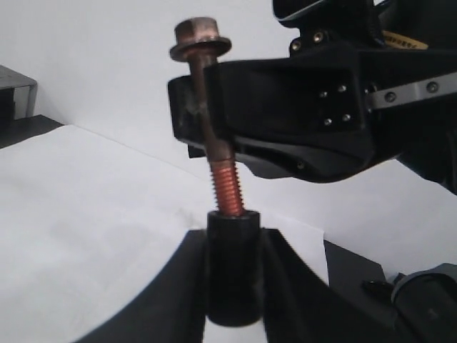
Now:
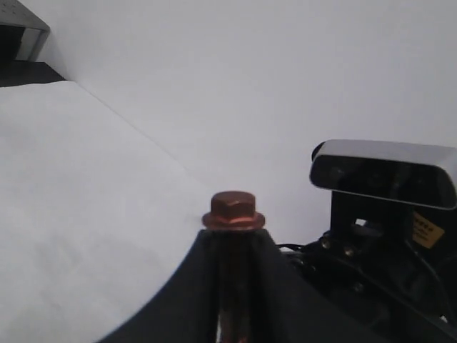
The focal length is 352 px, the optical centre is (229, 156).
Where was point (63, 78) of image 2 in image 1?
[61, 124]
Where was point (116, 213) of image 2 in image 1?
[137, 234]
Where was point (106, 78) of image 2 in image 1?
[100, 113]
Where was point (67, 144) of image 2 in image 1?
[77, 183]
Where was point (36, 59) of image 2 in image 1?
[33, 114]
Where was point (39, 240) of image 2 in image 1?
[68, 277]
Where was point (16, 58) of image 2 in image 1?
[14, 118]
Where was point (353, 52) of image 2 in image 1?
hidden
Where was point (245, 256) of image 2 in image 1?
on the gripper
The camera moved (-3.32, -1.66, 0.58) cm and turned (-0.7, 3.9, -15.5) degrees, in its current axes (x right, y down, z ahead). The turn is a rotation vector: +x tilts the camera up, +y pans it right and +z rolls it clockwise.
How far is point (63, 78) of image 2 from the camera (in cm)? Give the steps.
Match in image 1: (61, 124)
Lens distortion: small
Without the rotation = (61, 124) rotated by (0.7, -3.9, 15.5) degrees = (47, 70)
Disparity in x = 47 - 63 = -16 px
Pixels from centre = 47 - 229 = -182 px
Depth = (focal length * move right - pixels from centre * move ahead) / disparity = (352 * (-3.32) - (-182) * 0.58) / (-16) = (-1168.64 - (-105.56)) / (-16) = -1063.08 / (-16) = 66.4 cm
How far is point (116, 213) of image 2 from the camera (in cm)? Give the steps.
Match in image 1: (137, 234)
Lens distortion: small
Without the rotation = (137, 234) rotated by (0.7, -3.9, 15.5) degrees = (94, 200)
Disparity in x = 94 - 116 = -22 px
Pixels from centre = 94 - 229 = -135 px
Depth = (focal length * move right - pixels from centre * move ahead) / disparity = (352 * (-3.32) - (-135) * 0.58) / (-22) = (-1168.64 - (-78.3)) / (-22) = -1090.34 / (-22) = 49.6 cm
